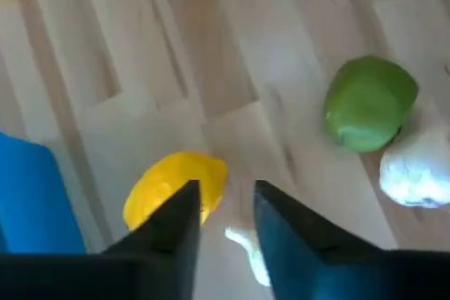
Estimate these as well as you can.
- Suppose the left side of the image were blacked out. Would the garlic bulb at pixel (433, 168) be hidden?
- no
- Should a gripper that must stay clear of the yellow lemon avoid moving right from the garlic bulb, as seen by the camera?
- no
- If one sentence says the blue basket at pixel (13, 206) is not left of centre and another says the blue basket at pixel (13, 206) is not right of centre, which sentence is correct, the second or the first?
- the second
